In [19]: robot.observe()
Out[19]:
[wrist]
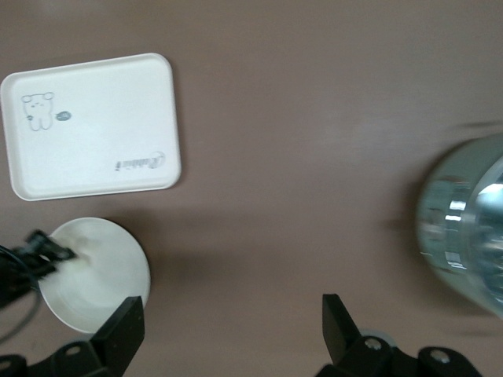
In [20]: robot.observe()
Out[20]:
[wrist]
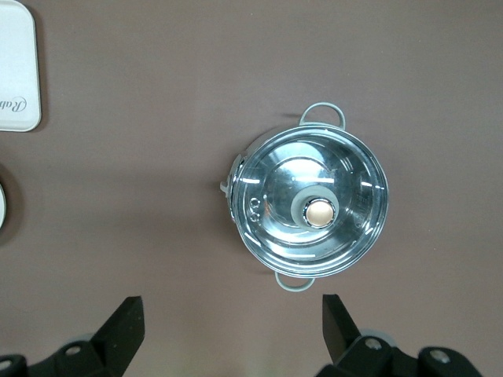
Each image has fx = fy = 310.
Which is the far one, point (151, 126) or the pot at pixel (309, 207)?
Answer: Point (151, 126).
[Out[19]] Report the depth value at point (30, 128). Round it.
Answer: 52 cm.
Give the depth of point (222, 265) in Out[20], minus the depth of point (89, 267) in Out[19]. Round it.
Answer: 9 cm.
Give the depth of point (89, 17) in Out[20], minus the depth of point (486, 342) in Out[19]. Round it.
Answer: 8 cm.
